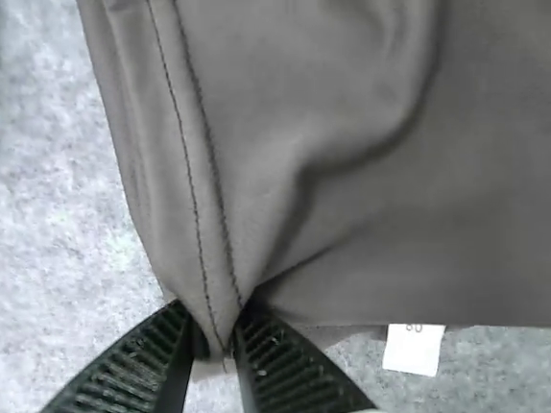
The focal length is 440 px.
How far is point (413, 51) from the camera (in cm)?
11.4
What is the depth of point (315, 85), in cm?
11.8
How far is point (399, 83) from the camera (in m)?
0.116
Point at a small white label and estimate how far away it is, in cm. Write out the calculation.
Pixel: (415, 348)
Opposite edges: (386, 343), (440, 352)
Span in the image = sqrt((440 - 386)**2 + (352 - 343)**2) = 55 px
Actual span ~ 1.9 cm
Distance = focal length * actual span / span in the image = 440 * 1.9 / 55 = 15.2 cm
